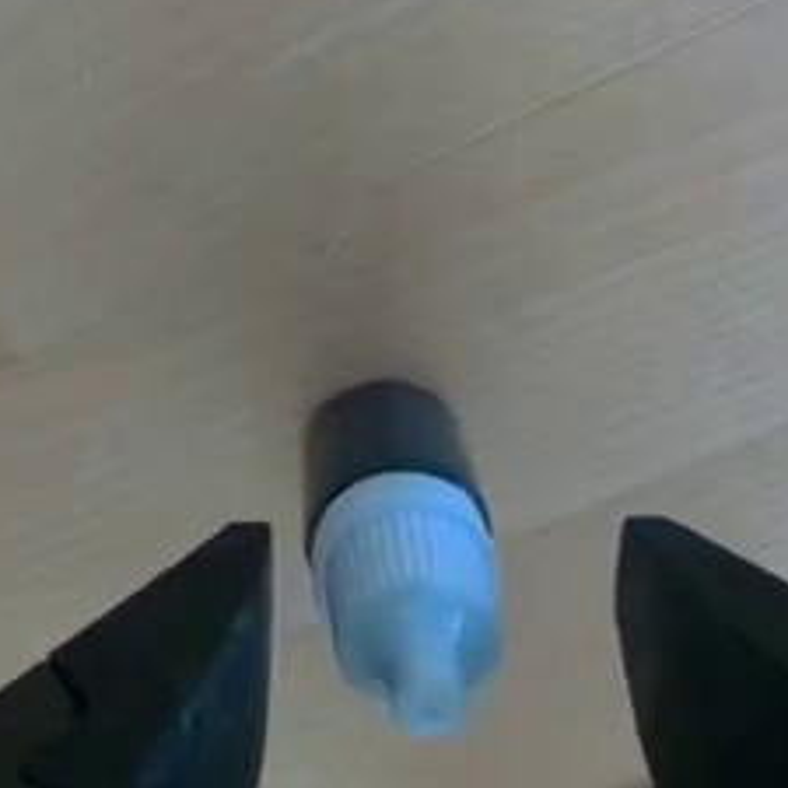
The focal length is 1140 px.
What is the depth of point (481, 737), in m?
0.166
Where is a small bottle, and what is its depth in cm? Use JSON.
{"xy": [404, 555], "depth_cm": 12.0}
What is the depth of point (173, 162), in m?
0.132
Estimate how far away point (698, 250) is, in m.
0.141
